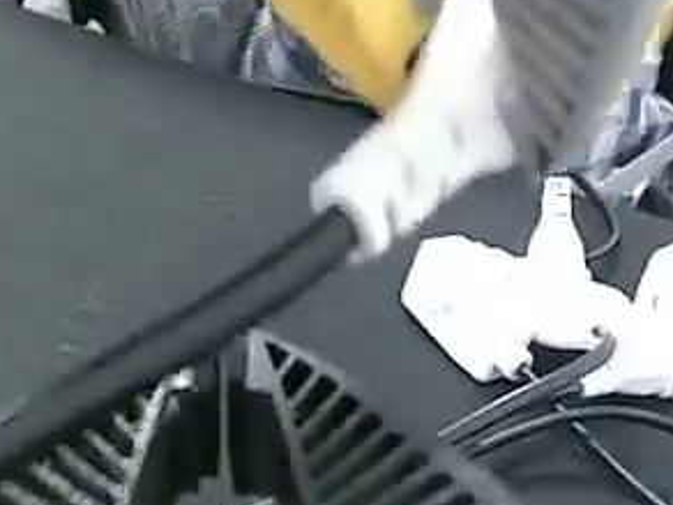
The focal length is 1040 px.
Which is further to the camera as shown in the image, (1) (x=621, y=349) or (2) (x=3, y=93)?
(2) (x=3, y=93)

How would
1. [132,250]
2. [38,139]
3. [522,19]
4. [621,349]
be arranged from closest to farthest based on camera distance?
[522,19]
[621,349]
[132,250]
[38,139]

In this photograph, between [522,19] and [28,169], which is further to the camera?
[28,169]

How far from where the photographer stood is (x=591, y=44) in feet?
0.308

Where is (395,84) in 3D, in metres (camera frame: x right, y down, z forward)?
(0.007, -0.019, 0.116)

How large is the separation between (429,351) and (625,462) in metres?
0.074

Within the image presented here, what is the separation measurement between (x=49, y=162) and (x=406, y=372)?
0.196m

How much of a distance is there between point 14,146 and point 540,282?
24.5 cm

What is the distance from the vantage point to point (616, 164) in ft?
2.566

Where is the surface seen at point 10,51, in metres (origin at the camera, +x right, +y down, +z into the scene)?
(-0.175, -0.107, 0.549)

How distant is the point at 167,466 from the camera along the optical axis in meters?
0.108

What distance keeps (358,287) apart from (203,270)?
0.193ft

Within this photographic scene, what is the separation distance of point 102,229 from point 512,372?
0.170 m

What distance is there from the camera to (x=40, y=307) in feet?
1.208

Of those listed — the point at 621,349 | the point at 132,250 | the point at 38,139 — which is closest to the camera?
the point at 621,349

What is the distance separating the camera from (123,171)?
1.490 feet

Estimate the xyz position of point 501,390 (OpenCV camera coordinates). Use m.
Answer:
(0.055, 0.046, 0.356)

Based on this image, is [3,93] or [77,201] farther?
[3,93]

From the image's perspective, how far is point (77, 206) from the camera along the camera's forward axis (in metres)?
0.427

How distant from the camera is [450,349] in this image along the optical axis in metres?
0.366

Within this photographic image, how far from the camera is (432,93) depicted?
11.2 centimetres

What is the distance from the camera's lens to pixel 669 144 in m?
0.807

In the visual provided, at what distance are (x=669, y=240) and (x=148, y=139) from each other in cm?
23.5
